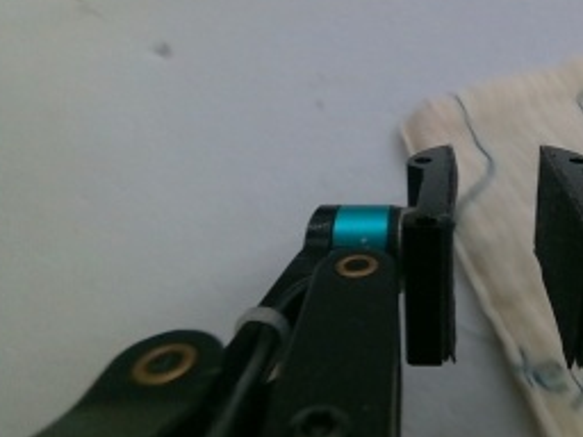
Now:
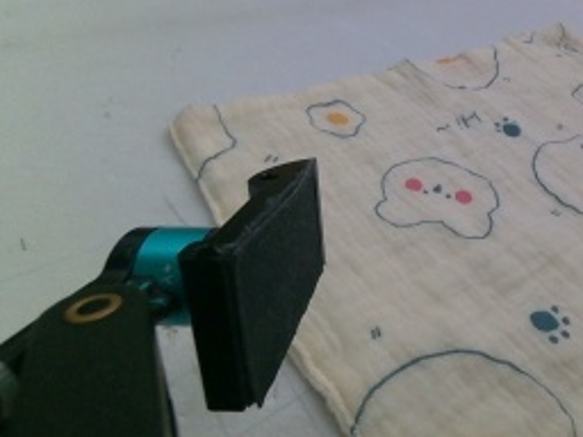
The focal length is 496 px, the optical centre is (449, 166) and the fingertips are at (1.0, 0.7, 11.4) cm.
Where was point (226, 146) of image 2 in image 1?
[482, 172]
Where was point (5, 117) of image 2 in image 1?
[205, 105]
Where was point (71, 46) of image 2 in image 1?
out of view
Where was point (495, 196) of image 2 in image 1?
out of view
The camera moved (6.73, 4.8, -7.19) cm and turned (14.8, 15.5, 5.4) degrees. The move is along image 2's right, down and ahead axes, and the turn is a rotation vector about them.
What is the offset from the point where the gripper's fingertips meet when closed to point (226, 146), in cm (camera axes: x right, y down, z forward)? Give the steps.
In image 1: (482, 172)
Lens distortion: small
With the camera's turn undone = (482, 172) rotated by (-14.8, -15.5, -5.4) degrees = (351, 309)
Disparity in y = 309 − 146 = 163 px
Pixels from centre = 309 − 166 = 143 px
Depth = (focal length × move down − pixels from centre × move ahead) ÷ disparity = (496 × 4.8 − 143 × (-7.19)) ÷ 163 = (2380.8 − (-1028.17)) ÷ 163 = 3408.97 ÷ 163 = 20.9 cm
Right of the camera = (x − centre x) × depth ÷ focal length = (226 − 449) × 20.9 ÷ 496 = -9.4 cm
Down from the camera = (y − centre y) × depth ÷ focal length = (146 − 166) × 20.9 ÷ 496 = -0.8 cm
From the fingertips = (right, down, depth) − fingertips = (-9.4, -0.8, 20.9) − (1.0, 0.7, 11.4) = (-10.4, -1.5, 9.5) cm
Between the fingers? no
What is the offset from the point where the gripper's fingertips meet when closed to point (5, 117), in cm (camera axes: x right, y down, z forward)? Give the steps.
In image 1: (205, 105)
Lens distortion: small
With the camera's turn undone = (205, 105) rotated by (-14.8, -15.5, -5.4) degrees = (4, 271)
Disparity in y = 271 − 117 = 154 px
Pixels from centre = 271 − 166 = 105 px
Depth = (focal length × move down − pixels from centre × move ahead) ÷ disparity = (496 × 4.8 − 105 × (-7.19)) ÷ 154 = (2380.8 − (-754.95)) ÷ 154 = 3135.75 ÷ 154 = 20.4 cm
Right of the camera = (x − centre x) × depth ÷ focal length = (5 − 449) × 20.4 ÷ 496 = -18.3 cm
Down from the camera = (y − centre y) × depth ÷ focal length = (117 − 166) × 20.4 ÷ 496 = -2.0 cm
From the fingertips = (right, down, depth) − fingertips = (-18.3, -2.0, 20.4) − (1.0, 0.7, 11.4) = (-19.3, -2.7, 9.0) cm
Between the fingers? no
